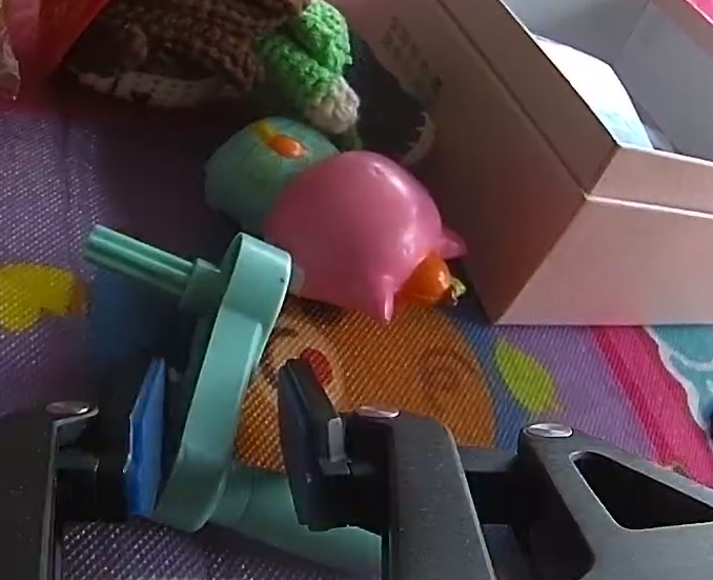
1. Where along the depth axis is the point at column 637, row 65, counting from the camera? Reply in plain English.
The depth is 16.6 inches.
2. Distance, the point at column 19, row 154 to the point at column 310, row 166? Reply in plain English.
Roughly 3.2 inches.
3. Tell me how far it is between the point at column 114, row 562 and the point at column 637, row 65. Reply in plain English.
15.6 inches
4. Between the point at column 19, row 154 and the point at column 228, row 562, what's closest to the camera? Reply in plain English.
It's the point at column 228, row 562.
